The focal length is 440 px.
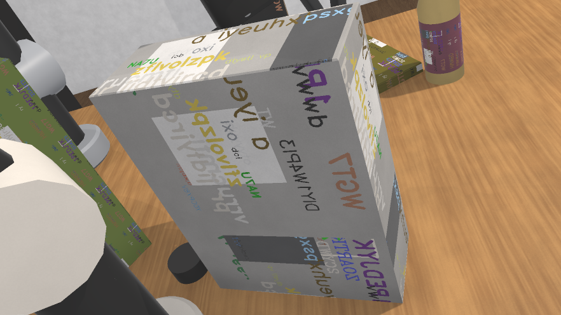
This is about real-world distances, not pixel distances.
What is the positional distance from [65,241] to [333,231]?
158mm

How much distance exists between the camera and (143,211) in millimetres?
510

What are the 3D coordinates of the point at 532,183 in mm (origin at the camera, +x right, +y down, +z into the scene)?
(212, 22, 367)

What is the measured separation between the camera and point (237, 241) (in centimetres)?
32.7

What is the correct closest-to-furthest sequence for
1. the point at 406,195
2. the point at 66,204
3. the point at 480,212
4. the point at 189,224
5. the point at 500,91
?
the point at 66,204 < the point at 189,224 < the point at 480,212 < the point at 406,195 < the point at 500,91

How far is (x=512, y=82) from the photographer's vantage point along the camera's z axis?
0.47 metres

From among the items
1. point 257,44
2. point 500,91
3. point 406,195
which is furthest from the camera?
point 500,91

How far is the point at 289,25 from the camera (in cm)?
24.9

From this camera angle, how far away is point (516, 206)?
35.5 cm

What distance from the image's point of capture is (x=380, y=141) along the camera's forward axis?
0.28 m

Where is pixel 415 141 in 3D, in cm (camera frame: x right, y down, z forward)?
(14.0, -1.6, 45.2)

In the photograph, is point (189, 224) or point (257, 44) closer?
point (257, 44)

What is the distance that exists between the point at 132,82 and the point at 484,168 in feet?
1.02

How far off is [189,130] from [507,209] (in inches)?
10.39

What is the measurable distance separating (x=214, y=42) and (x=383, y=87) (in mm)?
318

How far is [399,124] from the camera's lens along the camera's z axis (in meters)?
0.48

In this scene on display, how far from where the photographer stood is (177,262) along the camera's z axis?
1.324ft

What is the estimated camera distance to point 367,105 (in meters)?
0.25

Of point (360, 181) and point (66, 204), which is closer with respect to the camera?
point (66, 204)

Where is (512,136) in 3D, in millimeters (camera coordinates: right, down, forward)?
(221, -20, 415)

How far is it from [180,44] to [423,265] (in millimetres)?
244

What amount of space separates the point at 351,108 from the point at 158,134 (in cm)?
12.3
